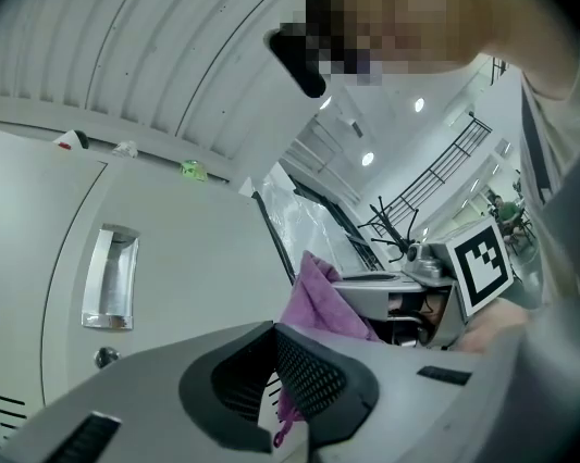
Operator: Along the viewing direction, how far away is point (368, 96)? Measure in cm.
Robot: 354cm
Operator: Which of point (281, 178) or the cloth near (320, 297) is the shorter distance from the camera?
Robot: the cloth near (320, 297)
Operator: Please tell me the depth of point (428, 188) as seen from the camera. Measure in cm.
Robot: 506cm
Operator: Is point (293, 130) set back farther from the camera than point (392, 159)? Return a boolean.
Robot: false
Operator: For point (334, 298) and point (409, 108), which is farther from the camera?
Robot: point (409, 108)
